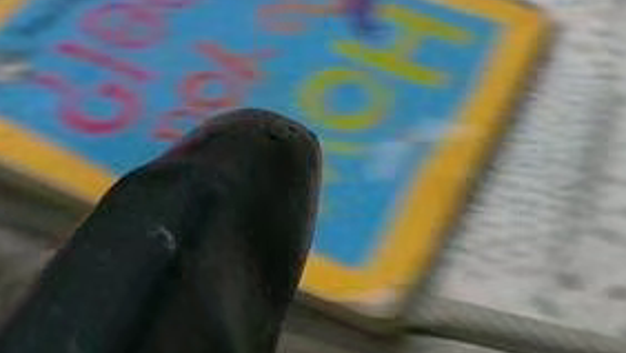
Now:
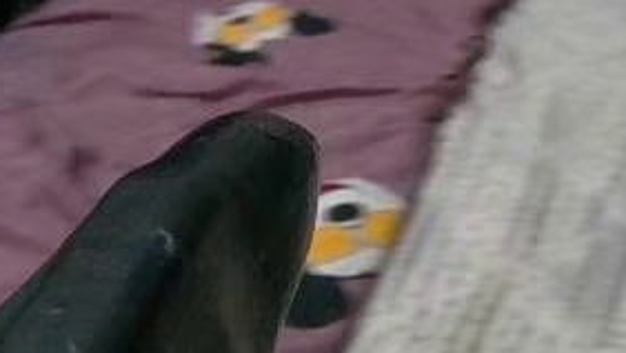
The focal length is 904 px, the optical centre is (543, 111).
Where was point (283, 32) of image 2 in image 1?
out of view
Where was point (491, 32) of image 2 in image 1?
out of view
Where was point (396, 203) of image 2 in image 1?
out of view
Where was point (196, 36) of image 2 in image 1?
out of view
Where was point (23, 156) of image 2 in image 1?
out of view
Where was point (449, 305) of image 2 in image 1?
out of view
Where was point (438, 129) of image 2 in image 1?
out of view
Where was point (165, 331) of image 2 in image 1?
on the gripper
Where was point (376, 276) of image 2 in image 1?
out of view
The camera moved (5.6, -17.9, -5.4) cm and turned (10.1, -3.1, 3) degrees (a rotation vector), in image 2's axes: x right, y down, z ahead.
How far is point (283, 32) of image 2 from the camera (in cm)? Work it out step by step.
Match in image 1: out of view, so can't triangulate
Estimated depth ≈ 82.3 cm
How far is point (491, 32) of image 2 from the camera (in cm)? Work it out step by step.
Match in image 1: out of view, so can't triangulate
Estimated depth ≈ 84.7 cm
